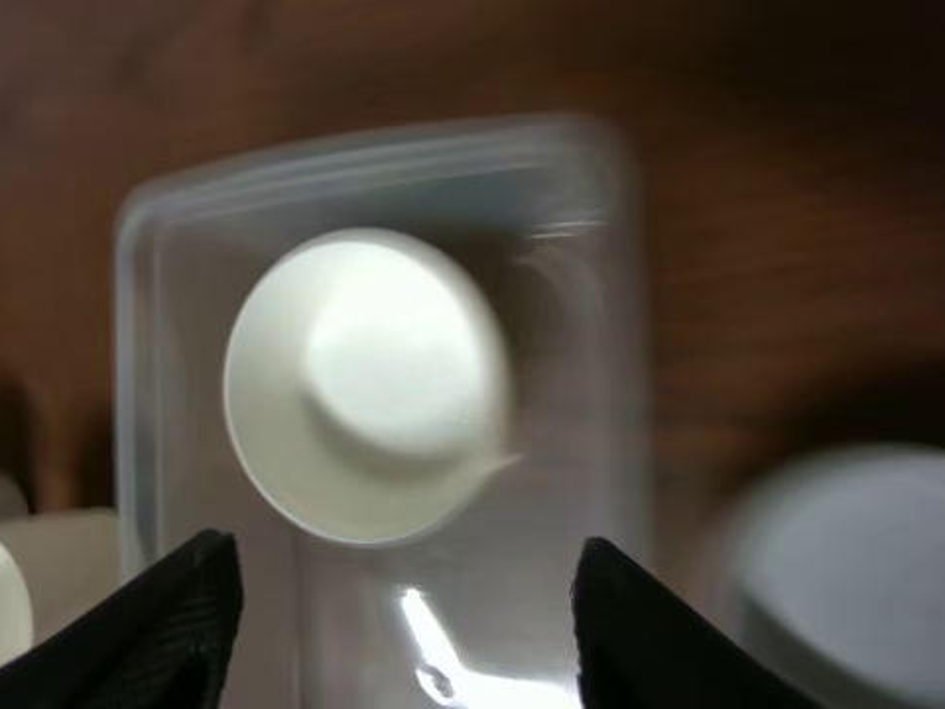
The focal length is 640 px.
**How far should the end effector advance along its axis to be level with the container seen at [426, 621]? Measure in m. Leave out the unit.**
0.159

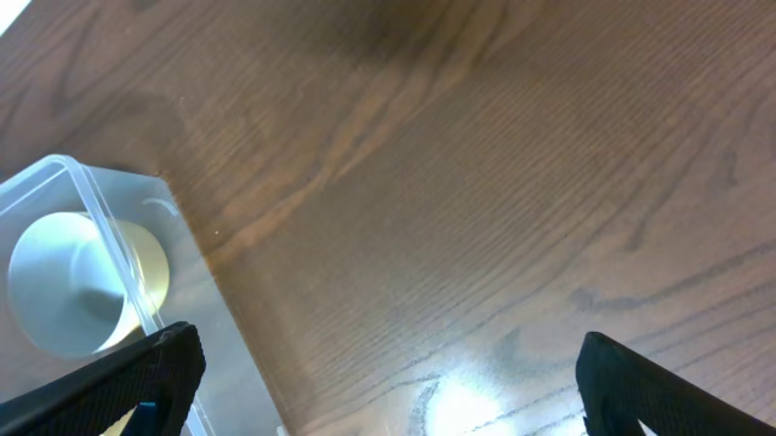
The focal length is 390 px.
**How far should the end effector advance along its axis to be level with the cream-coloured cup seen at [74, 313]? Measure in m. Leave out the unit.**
0.211

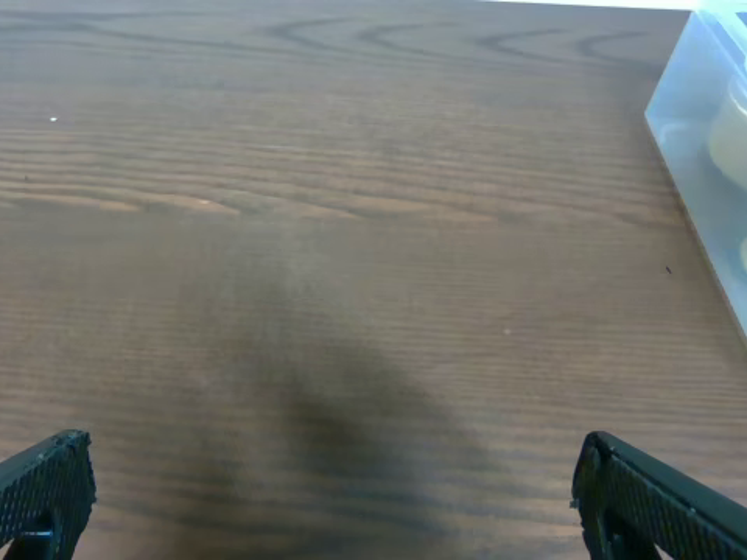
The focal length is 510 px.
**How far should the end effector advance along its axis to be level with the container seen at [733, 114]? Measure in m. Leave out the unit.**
0.225

